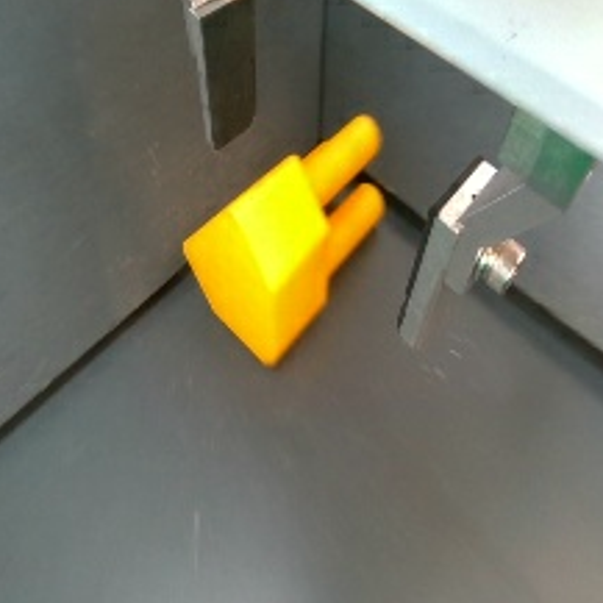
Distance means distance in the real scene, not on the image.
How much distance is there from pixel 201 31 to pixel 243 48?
18 mm

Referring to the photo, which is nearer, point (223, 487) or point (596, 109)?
point (596, 109)

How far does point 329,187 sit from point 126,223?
0.107 m

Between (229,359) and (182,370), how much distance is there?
0.080ft

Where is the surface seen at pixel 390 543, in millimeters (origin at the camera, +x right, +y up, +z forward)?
(37, -75, 182)

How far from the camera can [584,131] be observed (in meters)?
0.064

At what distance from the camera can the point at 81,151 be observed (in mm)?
214

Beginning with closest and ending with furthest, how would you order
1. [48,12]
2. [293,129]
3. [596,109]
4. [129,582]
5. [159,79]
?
[596,109] < [129,582] < [48,12] < [159,79] < [293,129]

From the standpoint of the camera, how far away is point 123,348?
22.8cm

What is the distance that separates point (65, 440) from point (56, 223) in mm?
79

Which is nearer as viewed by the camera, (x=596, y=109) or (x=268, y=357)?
(x=596, y=109)

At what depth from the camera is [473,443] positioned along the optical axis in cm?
20.1

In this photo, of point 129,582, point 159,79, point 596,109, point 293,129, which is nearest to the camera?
point 596,109

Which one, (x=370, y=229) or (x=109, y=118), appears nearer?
(x=109, y=118)

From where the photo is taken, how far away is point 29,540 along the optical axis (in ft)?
0.601

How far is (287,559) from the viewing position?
7.05 inches

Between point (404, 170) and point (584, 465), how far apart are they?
0.476 feet

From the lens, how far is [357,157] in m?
0.227

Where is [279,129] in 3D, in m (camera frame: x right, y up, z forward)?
(-0.014, 0.081, 0.273)

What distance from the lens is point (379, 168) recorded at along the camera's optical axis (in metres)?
0.268

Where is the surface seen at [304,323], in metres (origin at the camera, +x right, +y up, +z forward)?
(0.001, -0.008, 0.216)

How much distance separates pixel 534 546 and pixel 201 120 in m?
0.226

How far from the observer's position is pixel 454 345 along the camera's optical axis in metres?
0.226
